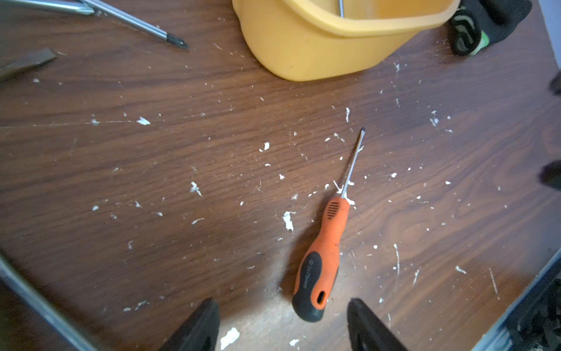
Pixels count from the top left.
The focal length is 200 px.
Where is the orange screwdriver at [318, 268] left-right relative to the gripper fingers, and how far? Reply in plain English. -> 25mm right, approximately.
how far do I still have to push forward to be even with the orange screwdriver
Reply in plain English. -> That'd be 32mm.
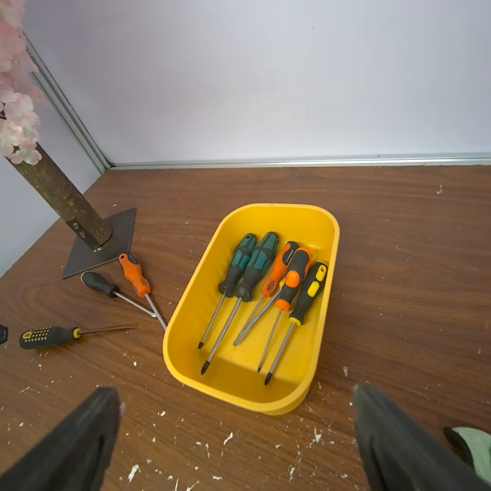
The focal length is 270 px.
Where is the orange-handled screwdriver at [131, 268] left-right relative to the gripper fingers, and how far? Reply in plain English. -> 170mm left, approximately.
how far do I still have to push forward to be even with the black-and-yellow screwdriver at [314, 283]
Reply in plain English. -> That'd be 228mm.
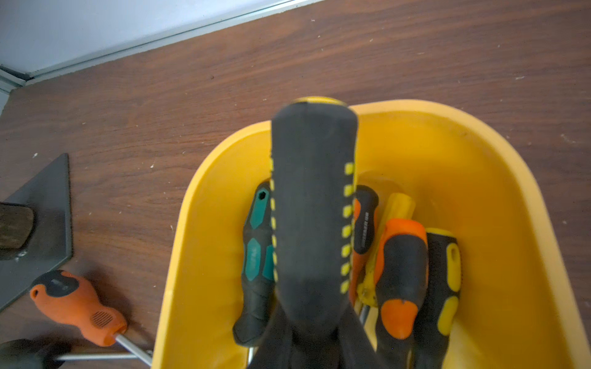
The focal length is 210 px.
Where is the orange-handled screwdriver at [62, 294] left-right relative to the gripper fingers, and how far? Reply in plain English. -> 214mm left, approximately.
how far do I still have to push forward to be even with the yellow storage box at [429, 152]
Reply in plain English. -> That'd be 55mm.
